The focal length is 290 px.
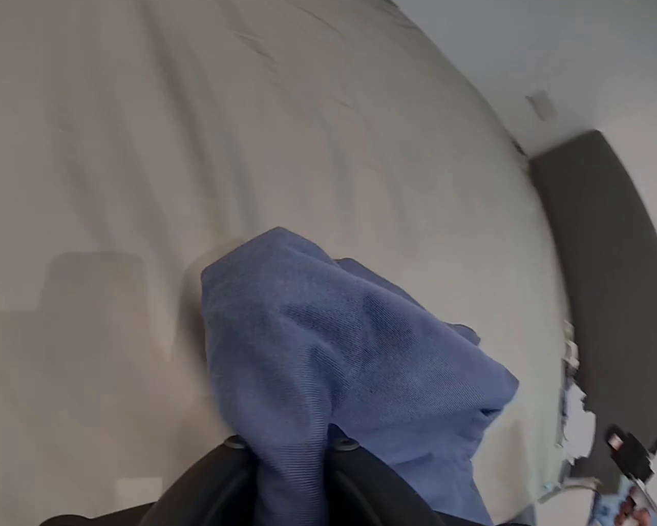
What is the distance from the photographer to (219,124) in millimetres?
179

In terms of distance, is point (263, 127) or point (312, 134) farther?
point (312, 134)

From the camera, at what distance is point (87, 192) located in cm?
11.6

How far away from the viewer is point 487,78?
104.0 centimetres

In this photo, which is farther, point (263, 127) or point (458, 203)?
point (458, 203)

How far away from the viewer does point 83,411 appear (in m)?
0.087

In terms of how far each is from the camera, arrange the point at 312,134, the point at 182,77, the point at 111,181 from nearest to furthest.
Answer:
the point at 111,181, the point at 182,77, the point at 312,134

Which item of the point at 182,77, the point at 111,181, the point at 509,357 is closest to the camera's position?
the point at 111,181

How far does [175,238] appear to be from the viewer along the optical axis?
140mm

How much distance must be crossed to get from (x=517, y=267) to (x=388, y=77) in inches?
15.72

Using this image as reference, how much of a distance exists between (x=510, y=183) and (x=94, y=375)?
0.906 meters

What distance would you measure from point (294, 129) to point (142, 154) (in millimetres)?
122

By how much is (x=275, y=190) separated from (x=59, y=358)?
0.525 ft

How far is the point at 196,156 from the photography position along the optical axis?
0.531 ft

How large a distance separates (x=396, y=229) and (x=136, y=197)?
205 millimetres

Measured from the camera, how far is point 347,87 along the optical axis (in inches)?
11.93

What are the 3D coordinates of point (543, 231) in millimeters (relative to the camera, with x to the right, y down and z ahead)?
(788, -137, 892)

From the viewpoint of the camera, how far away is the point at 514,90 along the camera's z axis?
1.041 meters

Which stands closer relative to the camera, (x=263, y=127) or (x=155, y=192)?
(x=155, y=192)

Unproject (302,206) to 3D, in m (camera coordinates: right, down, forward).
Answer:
(-0.017, -0.039, 0.200)

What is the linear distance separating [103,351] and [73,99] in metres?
0.160

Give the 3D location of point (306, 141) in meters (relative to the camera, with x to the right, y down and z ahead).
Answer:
(-0.016, -0.099, 0.225)

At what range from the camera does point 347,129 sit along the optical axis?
0.875ft
